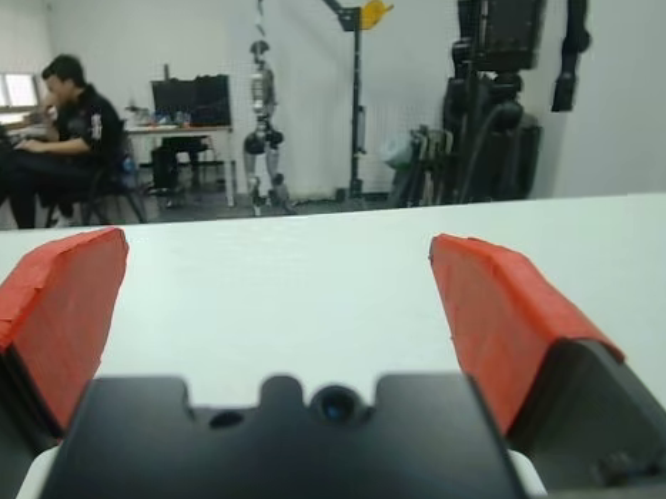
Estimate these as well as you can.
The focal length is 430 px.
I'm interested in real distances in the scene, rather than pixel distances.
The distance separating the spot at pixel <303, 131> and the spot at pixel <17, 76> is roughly 3.28 m.
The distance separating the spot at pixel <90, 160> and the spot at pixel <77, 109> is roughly 0.29 m.
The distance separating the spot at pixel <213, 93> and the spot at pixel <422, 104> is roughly 1.84 m.
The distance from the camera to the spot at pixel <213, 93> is 3.91 m.
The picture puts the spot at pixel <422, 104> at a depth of 3.72 m.
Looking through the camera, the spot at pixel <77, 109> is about 2.40 m away.
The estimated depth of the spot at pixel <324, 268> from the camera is 0.48 m.
